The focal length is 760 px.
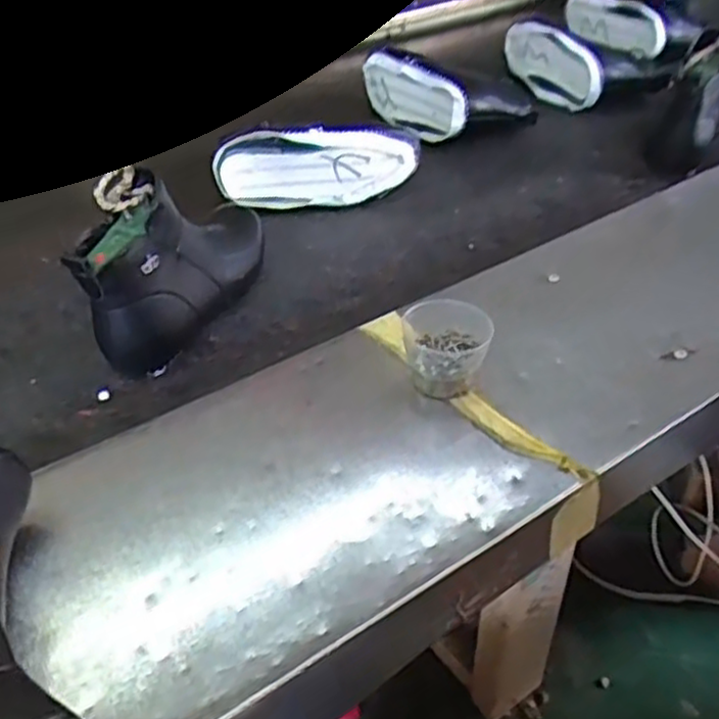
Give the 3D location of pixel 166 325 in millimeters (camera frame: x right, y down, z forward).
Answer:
(-160, -28, 629)

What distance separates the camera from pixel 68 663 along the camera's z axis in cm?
40.5

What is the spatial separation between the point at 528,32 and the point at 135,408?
823 mm

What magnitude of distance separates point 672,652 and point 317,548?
3.133 feet

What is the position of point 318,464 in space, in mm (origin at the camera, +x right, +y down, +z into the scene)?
(-27, 69, 499)

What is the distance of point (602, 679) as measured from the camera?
44.62 inches

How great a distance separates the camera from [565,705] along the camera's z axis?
3.624 feet

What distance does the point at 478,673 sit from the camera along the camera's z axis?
101.8cm

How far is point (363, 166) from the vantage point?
0.83m

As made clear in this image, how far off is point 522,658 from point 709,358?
0.56m

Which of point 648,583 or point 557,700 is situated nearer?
point 557,700

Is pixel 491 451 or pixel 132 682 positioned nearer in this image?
pixel 132 682

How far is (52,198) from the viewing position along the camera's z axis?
859mm

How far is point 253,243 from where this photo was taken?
29.20 inches

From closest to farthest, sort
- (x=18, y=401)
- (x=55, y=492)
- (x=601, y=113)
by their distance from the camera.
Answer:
(x=55, y=492)
(x=18, y=401)
(x=601, y=113)

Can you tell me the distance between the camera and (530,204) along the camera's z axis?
84.6cm

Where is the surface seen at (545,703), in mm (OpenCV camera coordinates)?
(273, 504, 1108)

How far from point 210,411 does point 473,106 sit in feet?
2.01

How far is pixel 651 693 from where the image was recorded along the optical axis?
1.14m

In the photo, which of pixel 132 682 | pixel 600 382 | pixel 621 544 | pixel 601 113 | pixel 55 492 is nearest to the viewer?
pixel 132 682

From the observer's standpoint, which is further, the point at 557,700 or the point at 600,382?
the point at 557,700

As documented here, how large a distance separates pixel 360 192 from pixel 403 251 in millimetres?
105

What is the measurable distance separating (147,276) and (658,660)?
3.285 feet
